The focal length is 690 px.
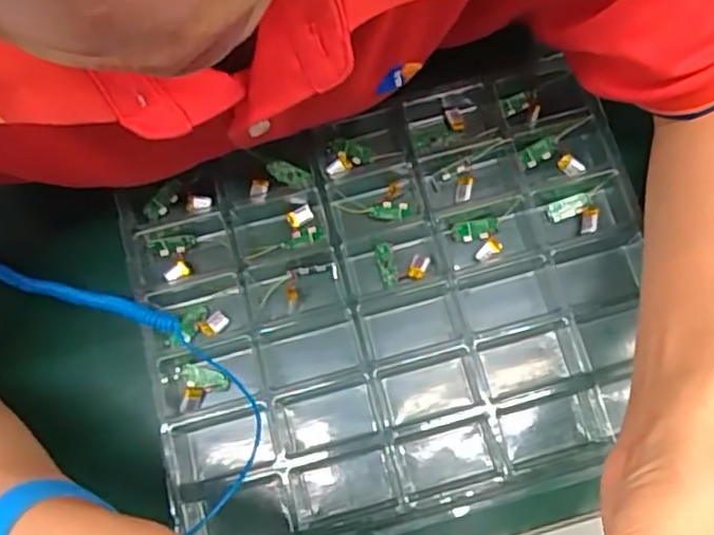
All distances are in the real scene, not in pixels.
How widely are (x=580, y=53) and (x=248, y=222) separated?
0.21 meters

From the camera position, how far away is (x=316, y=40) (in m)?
0.27

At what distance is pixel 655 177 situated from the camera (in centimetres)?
36.5

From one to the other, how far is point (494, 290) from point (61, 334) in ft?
0.85

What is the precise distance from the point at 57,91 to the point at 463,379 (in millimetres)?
255

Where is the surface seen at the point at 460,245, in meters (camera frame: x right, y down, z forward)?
(0.062, -0.013, 0.415)

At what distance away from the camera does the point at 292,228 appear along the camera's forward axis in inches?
16.57

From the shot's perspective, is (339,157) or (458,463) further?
(339,157)

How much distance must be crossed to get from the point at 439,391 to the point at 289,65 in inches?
8.17

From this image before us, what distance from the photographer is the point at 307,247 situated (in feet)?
1.36

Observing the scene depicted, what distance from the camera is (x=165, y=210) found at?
1.415 ft

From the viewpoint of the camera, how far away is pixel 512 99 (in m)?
0.43

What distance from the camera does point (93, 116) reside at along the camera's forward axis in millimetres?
259

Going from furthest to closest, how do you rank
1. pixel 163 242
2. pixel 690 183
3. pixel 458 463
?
pixel 163 242 > pixel 458 463 > pixel 690 183

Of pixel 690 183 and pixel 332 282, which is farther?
pixel 332 282

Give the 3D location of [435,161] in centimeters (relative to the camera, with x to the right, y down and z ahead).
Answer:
(4.8, -6.5, 42.1)

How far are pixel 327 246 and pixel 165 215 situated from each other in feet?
0.33

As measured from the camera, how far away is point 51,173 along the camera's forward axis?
1.072 feet

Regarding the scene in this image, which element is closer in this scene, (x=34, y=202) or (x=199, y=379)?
(x=199, y=379)

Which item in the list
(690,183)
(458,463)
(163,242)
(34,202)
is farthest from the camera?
(34,202)

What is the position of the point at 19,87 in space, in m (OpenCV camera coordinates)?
(-0.116, -0.062, 0.248)

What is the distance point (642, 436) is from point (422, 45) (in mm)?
204

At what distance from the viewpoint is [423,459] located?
0.39m
